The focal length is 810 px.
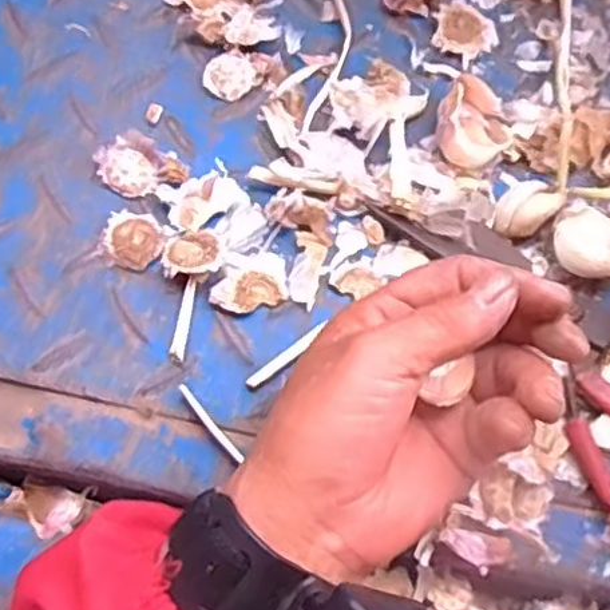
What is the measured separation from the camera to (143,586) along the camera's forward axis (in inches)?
10.56

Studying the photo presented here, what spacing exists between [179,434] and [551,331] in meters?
0.143

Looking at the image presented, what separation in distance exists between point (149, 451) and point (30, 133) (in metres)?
0.156

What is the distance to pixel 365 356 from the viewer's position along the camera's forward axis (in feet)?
0.887

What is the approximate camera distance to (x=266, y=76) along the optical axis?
375 mm

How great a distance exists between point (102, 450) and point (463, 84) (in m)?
0.219

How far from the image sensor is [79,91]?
36.4cm

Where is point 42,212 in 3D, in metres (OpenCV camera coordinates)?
(-0.116, -0.041, 0.342)

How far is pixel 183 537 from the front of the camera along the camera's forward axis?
274 mm

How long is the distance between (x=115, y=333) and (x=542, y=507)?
0.181 meters

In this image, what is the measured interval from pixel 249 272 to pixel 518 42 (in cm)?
18.2

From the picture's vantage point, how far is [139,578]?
271mm

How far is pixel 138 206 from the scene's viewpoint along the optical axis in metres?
0.348

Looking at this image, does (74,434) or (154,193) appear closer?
(74,434)

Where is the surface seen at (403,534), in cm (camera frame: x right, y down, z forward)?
(3.1, 7.6, 27.9)

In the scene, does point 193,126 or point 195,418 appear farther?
point 193,126

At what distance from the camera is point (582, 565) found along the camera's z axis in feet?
1.079

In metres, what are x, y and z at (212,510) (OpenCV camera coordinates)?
(-0.032, 0.069, 0.271)

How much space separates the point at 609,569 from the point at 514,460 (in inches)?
2.12

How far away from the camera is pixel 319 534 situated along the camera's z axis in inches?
10.61
